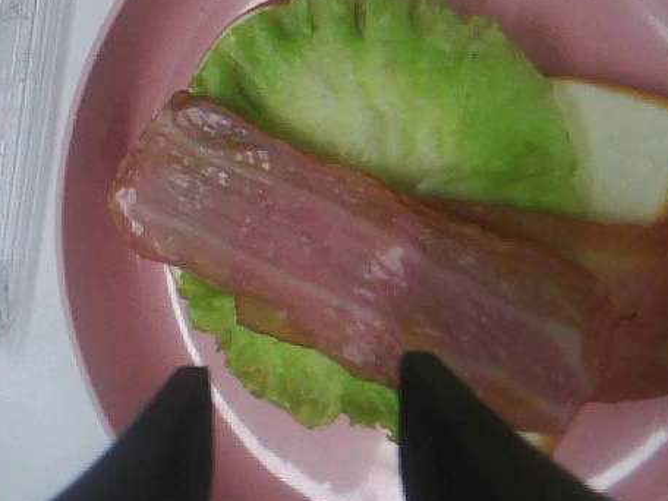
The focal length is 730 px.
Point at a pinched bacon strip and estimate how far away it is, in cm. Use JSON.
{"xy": [377, 274], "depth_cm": 17.7}
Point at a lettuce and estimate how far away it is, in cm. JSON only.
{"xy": [368, 73], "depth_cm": 18.4}
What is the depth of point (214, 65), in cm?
20.2
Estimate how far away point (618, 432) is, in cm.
18.4
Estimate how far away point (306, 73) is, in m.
0.191
